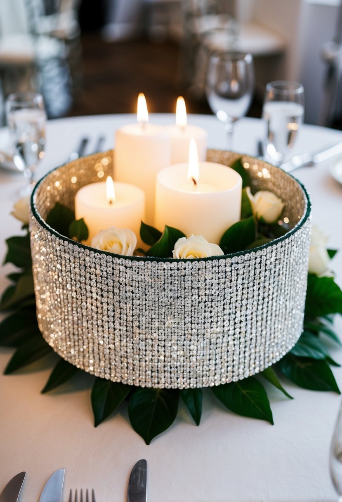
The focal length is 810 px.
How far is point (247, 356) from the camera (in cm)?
84.0
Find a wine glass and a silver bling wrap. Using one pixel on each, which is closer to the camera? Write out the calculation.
Wine glass: at (27, 132), depth ≈ 124.5 cm
Silver bling wrap: at (170, 292), depth ≈ 79.0 cm
Depths: 79.0 < 124.5
Answer: silver bling wrap
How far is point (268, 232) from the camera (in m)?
0.98
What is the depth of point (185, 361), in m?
0.82
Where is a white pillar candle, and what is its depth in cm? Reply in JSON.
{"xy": [142, 155], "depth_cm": 97.5}
